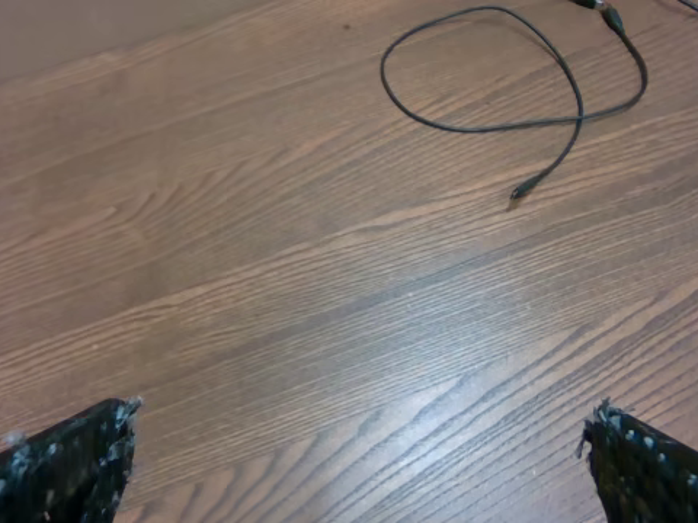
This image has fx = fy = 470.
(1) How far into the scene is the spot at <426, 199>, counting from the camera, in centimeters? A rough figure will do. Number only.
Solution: 45
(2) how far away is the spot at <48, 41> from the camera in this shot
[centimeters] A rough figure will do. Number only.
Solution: 58
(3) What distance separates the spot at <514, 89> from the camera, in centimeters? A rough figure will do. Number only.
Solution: 50
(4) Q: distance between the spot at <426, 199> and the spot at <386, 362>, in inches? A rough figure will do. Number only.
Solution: 6
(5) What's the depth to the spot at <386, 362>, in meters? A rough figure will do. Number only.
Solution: 0.38
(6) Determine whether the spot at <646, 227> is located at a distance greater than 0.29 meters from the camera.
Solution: Yep.
